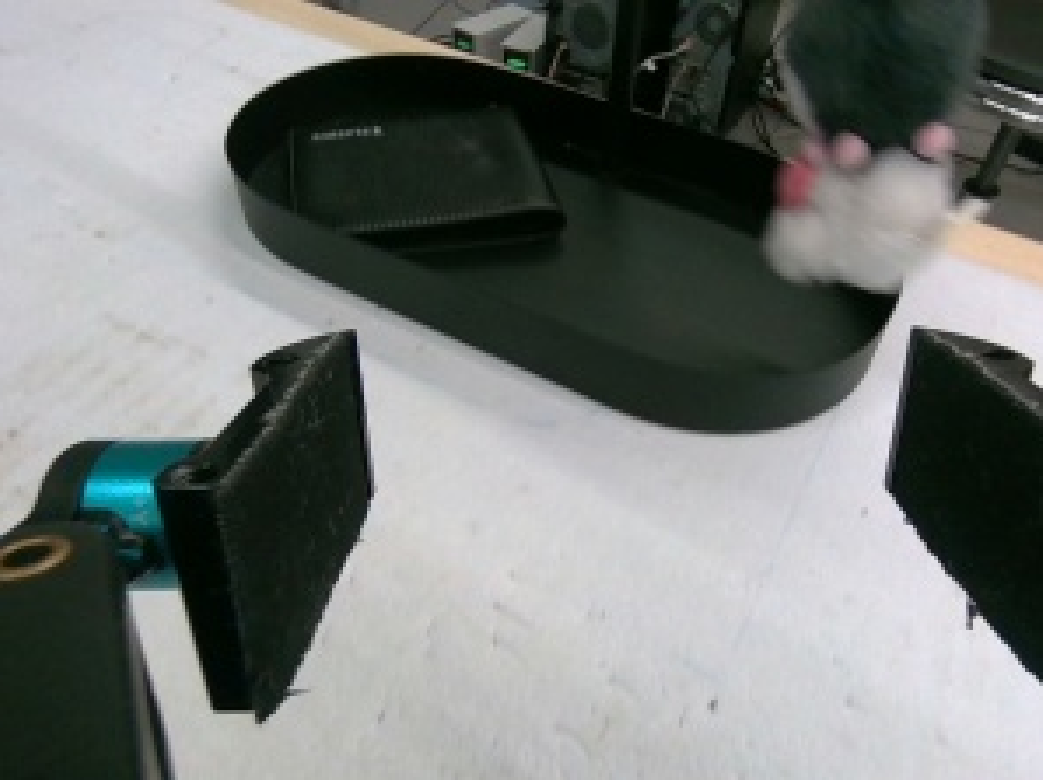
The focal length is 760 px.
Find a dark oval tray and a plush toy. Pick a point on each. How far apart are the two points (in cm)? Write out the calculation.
Dark oval tray: at (638, 306), depth ≈ 31.1 cm
Plush toy: at (876, 54), depth ≈ 23.7 cm
Difference across the image ≈ 9.6 cm
Depth difference = 31.1 − 23.7 = 7.4 cm
Distance = √(difference across the image² + depth difference²) = √(9.6² + 7.4²) = 12.1 cm
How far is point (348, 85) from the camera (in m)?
0.377
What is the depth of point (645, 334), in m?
0.299
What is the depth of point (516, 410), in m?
0.270
